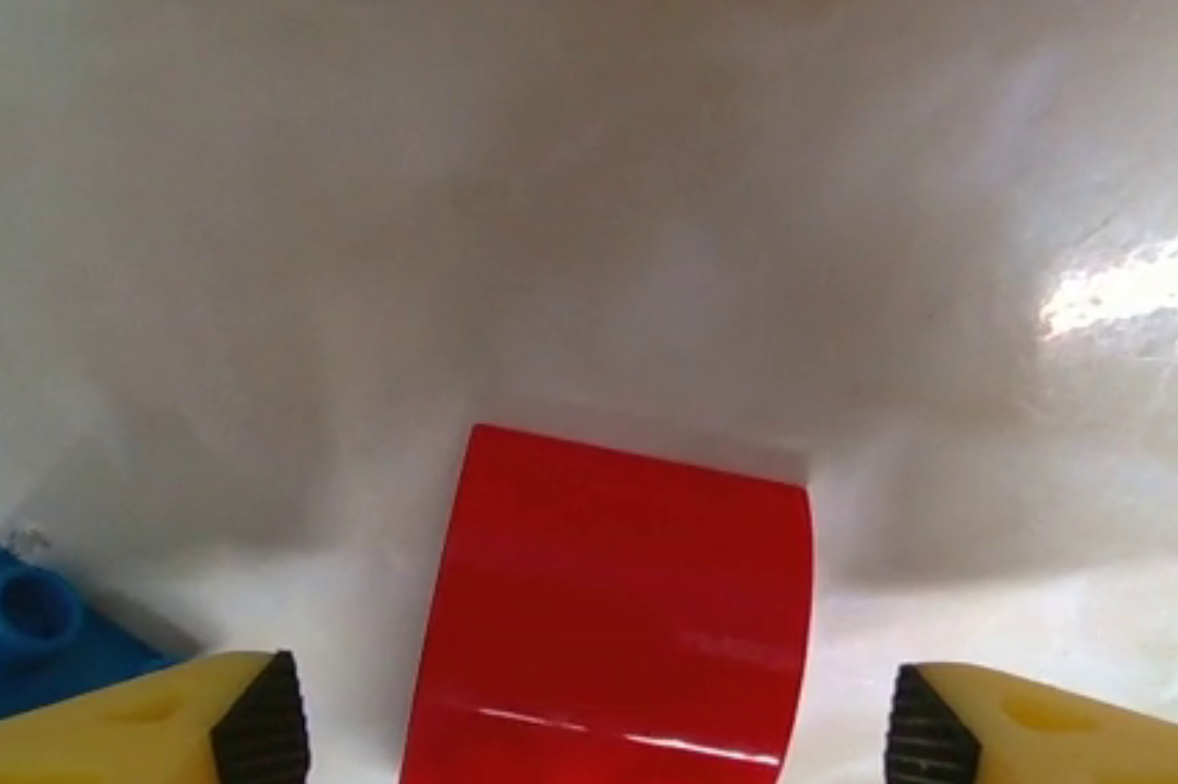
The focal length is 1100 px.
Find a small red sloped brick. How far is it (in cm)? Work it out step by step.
Position in the image: (613, 652)
Endpoints: (413, 690), (784, 760)
Size in the image = √((784 − 413)² + (760 − 690)²) = 378 px
Actual size ≈ 3.1 cm
Distance from the camera = focal length × actual size ÷ size in the image = 1100 × 3.1 ÷ 378 = 9.0 cm
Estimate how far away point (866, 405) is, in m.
0.098
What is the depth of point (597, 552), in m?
0.091
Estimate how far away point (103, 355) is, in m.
0.099
